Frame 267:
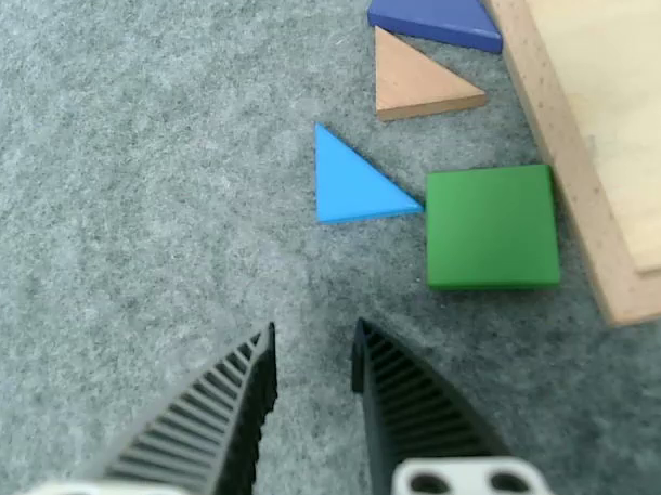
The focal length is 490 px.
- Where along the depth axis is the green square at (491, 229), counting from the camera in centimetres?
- about 12.9 cm
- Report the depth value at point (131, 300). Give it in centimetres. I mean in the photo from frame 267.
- about 15.8 cm
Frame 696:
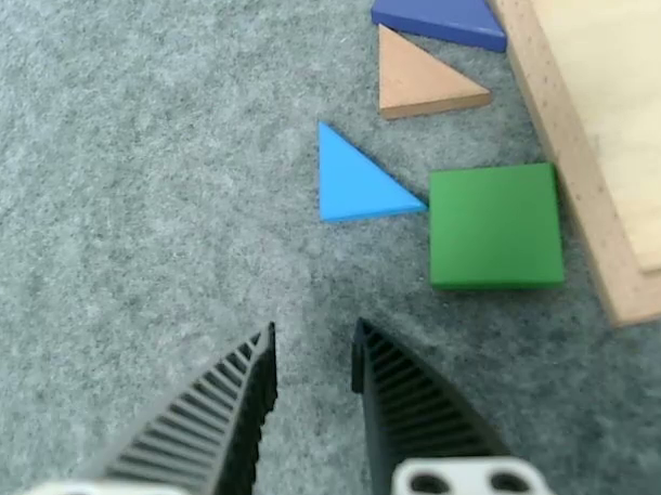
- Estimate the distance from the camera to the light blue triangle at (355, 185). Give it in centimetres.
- about 14.4 cm
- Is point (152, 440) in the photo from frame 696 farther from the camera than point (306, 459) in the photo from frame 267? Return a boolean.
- false
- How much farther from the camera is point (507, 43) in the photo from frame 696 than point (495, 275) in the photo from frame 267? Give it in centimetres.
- 2.1 cm
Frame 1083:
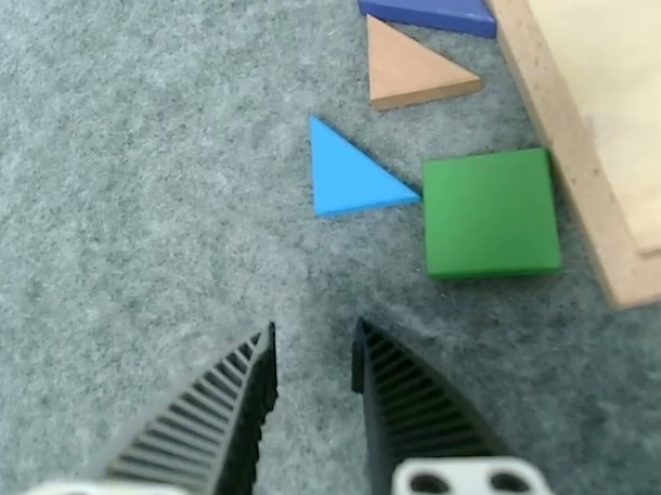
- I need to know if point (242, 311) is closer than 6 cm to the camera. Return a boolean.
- false
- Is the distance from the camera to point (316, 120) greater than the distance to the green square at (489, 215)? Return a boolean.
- true
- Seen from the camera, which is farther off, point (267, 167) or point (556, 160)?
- point (267, 167)
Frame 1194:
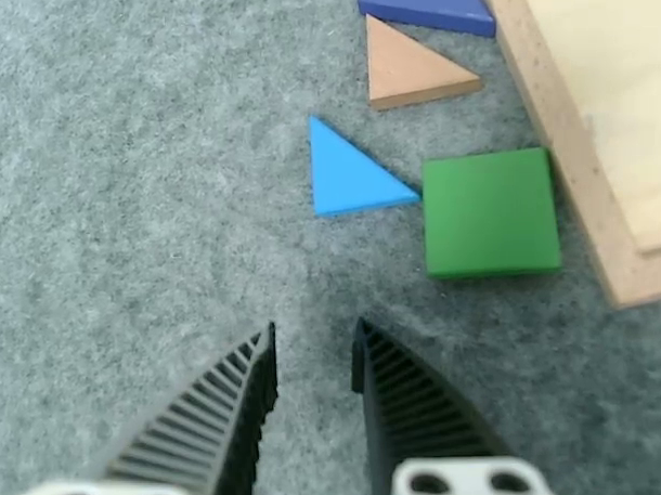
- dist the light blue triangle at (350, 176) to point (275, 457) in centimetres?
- about 8.2 cm
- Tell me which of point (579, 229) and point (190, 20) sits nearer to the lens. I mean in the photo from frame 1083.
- point (579, 229)
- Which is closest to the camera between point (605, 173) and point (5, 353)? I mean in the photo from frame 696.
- point (605, 173)
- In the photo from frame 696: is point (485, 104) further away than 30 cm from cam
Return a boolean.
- false
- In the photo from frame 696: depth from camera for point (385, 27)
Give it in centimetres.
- about 16.0 cm
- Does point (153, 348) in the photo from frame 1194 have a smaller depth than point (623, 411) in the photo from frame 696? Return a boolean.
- false
